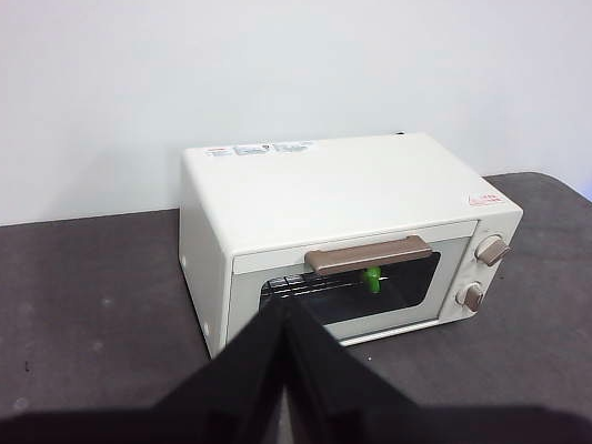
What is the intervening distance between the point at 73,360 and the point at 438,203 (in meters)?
0.459

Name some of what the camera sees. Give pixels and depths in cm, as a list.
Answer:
- oven (347,233): 51.1 cm

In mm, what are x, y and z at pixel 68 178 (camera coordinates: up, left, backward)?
(68, 350, -767)

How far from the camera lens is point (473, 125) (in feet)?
3.330

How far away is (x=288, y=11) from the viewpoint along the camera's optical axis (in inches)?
29.11

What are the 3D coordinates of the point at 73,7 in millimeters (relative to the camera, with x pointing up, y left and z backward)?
(275, 283, -634)

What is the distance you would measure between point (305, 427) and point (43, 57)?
69.9cm

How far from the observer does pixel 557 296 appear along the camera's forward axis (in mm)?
800

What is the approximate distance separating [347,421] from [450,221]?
52.4cm

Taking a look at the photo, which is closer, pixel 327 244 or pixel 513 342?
pixel 327 244

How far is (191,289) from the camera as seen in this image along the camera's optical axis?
65.1cm

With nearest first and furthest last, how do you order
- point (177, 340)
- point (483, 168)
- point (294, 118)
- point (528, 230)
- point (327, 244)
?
point (327, 244) < point (177, 340) < point (294, 118) < point (528, 230) < point (483, 168)

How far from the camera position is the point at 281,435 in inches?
21.53

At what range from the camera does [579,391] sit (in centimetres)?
65.1

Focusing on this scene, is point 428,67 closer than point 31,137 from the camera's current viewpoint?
No

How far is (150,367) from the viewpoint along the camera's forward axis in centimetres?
59.4

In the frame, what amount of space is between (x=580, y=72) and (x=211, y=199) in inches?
34.68

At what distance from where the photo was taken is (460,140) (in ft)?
3.364
